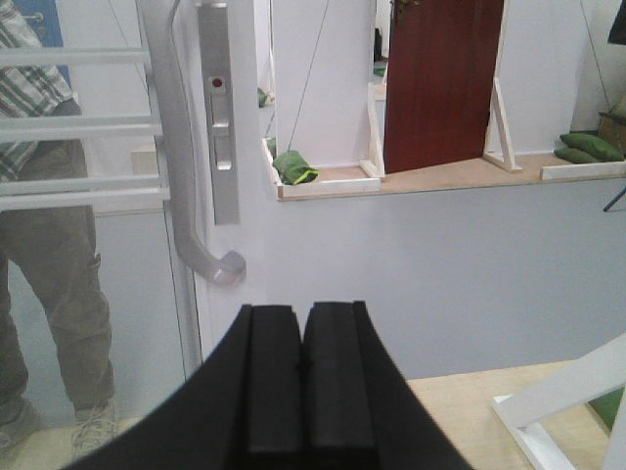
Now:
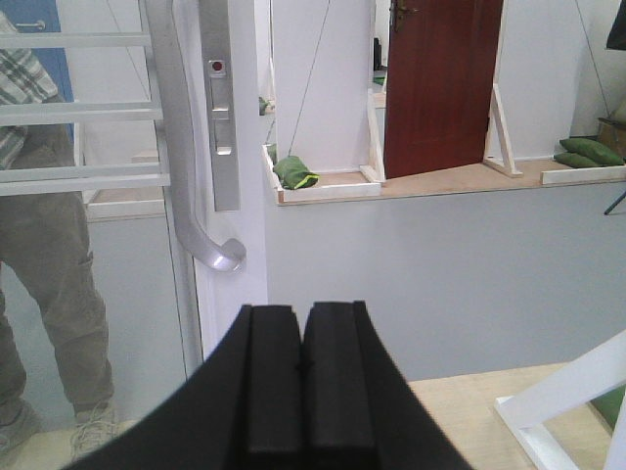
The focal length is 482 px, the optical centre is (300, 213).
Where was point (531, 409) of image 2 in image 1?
[529, 409]
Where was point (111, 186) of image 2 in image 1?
[111, 200]
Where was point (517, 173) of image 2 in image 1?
[517, 169]
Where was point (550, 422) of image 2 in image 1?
[547, 422]
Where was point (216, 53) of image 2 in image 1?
[216, 70]
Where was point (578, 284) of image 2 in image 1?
[577, 281]
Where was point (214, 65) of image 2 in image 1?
[214, 81]
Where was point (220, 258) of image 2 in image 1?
[220, 272]
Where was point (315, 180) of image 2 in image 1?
[315, 175]
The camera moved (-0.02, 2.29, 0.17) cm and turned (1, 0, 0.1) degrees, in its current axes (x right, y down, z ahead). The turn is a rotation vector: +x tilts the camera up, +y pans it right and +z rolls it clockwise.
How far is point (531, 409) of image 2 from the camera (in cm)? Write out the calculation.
In image 1: (529, 409)
Lens distortion: small
With the camera's turn undone = (529, 409) rotated by (-1, 0, -0.1) degrees = (531, 418)
Parallax in y = 418 − 409 = 9 px, too small to triangulate
Estimated depth ≈ 114.7 cm
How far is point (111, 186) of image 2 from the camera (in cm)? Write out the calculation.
In image 1: (111, 200)
Lens distortion: small
With the camera's turn undone = (111, 200) rotated by (-1, 0, -0.1) degrees = (111, 209)
Parallax in y = 209 − 186 = 23 px
Pixels from centre = 209 − 213 = -4 px
Depth = (focal length × move down − pixels from centre × move ahead) / parallax = (482 × 2.29 − (-4) × 0.17) / 23 = (1103.78 − (-0.68)) / 23 = 1104.46 / 23 = 48.0 cm
